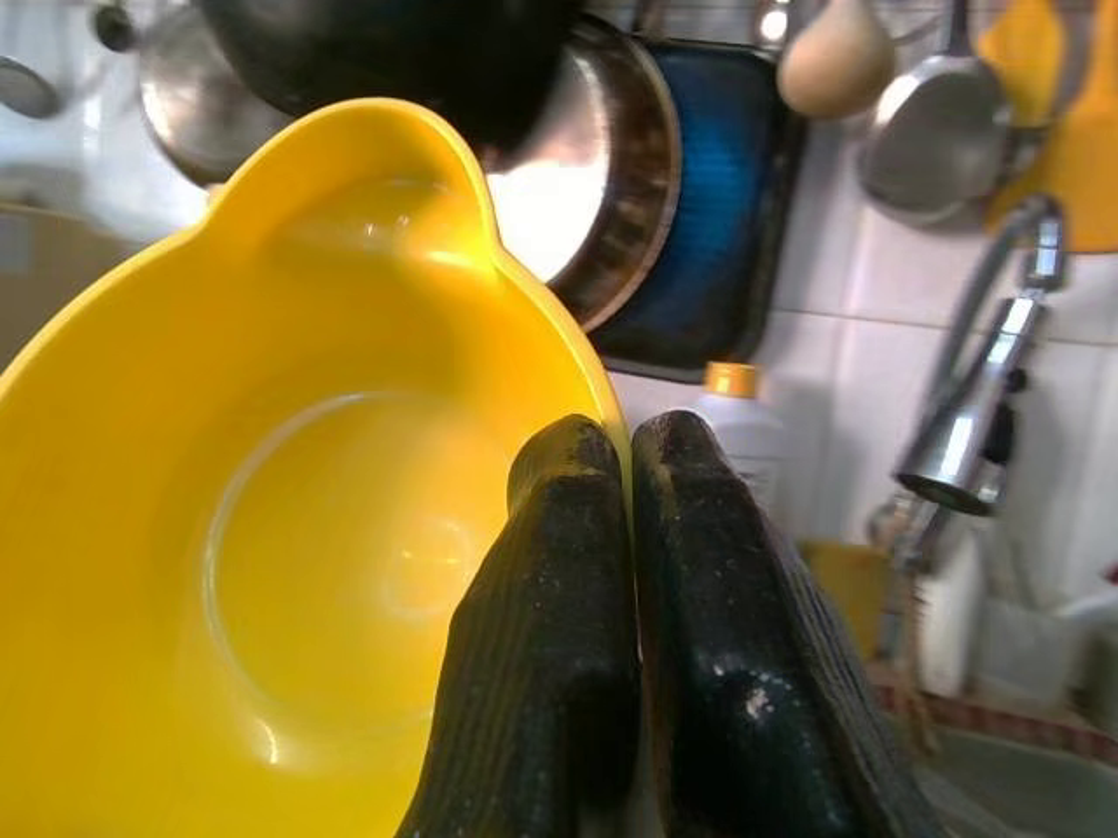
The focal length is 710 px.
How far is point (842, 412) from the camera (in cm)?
57.1
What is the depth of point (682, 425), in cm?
9.2
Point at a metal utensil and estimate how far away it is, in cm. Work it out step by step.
Location: (937, 140)
Edges: (883, 93), (1009, 135)
Apparent span = sqrt((1009 - 883)**2 + (135 - 93)**2) = 133 px
Real span ~ 8.7 cm
Distance = focal length * real span / apparent span = 710 * 8.7 / 133 = 46.4 cm
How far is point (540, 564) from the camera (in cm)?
6.3
